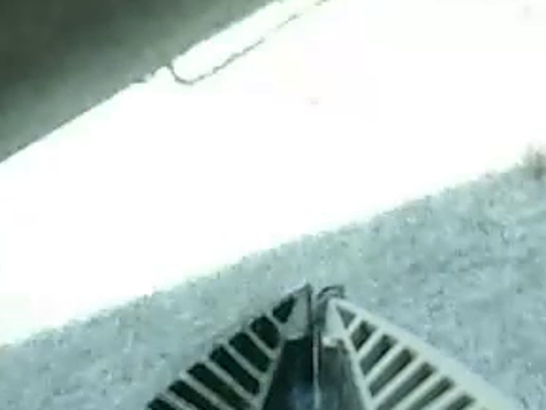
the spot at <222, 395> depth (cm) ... 11
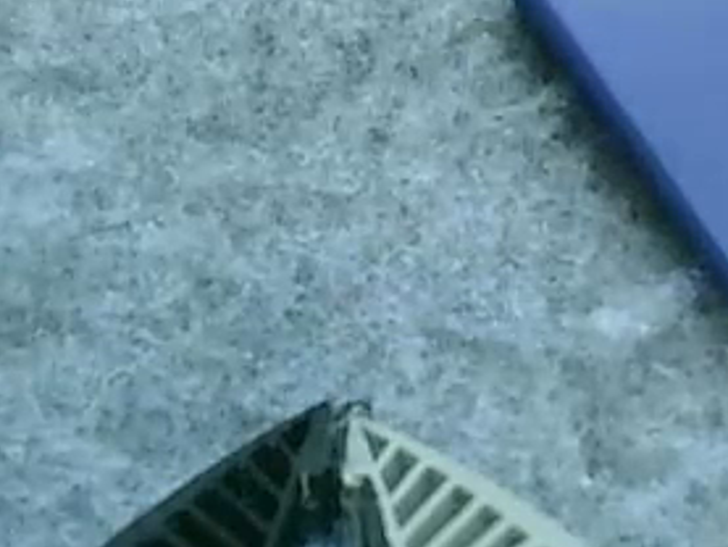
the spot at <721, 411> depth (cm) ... 13
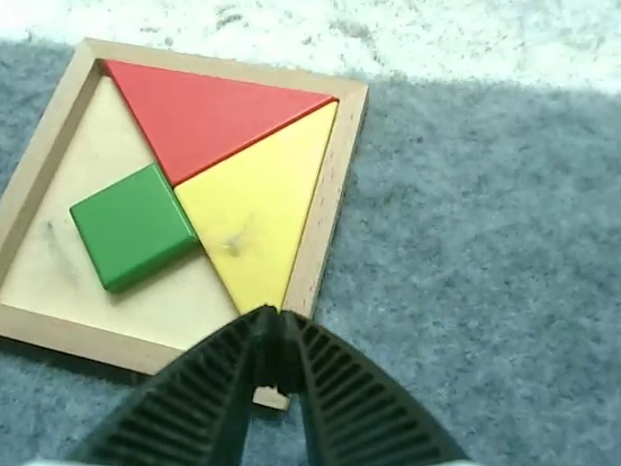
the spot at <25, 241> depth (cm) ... 18
